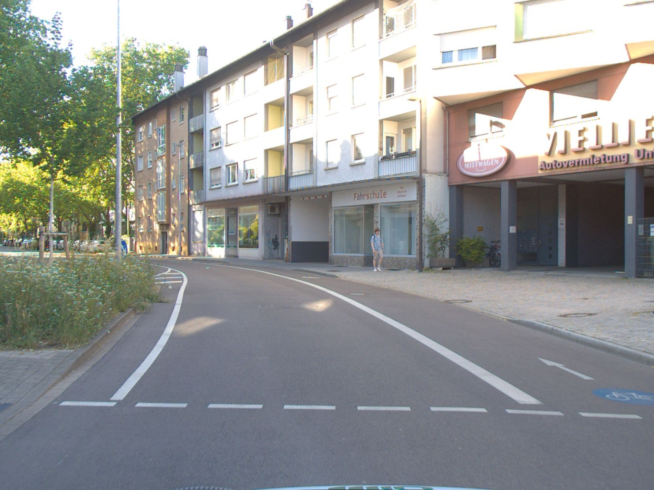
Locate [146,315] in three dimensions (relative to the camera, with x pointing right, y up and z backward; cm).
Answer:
(-357, -132, -1314)

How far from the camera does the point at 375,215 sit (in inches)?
1252

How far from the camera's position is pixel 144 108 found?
64.1 meters

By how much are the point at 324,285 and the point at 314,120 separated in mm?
16888

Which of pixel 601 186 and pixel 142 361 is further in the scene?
pixel 601 186

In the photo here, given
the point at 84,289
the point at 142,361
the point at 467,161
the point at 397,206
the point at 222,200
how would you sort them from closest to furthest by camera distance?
the point at 142,361 → the point at 84,289 → the point at 467,161 → the point at 397,206 → the point at 222,200

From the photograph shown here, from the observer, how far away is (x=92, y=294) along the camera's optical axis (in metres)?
12.0

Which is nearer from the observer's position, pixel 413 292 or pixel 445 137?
pixel 413 292

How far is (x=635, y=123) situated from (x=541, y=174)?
419 cm

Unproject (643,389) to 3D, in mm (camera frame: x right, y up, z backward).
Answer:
(3893, -1700, -8011)

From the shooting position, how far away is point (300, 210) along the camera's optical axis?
39.5 meters

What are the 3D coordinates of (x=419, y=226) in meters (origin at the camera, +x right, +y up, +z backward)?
(4.07, 0.76, -29.09)

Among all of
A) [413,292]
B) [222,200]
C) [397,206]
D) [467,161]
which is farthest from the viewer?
[222,200]

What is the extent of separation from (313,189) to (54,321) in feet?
98.6

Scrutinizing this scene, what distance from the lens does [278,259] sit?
38177 millimetres

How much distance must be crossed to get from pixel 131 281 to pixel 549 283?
508 inches

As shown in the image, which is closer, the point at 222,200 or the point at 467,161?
the point at 467,161

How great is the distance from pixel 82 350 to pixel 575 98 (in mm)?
20430

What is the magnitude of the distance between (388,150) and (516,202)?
7.41 meters

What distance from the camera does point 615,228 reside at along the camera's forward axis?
30048 mm

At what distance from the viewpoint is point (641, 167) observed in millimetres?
21715

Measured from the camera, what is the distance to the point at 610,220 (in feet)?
98.0

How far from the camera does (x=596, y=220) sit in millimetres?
29360
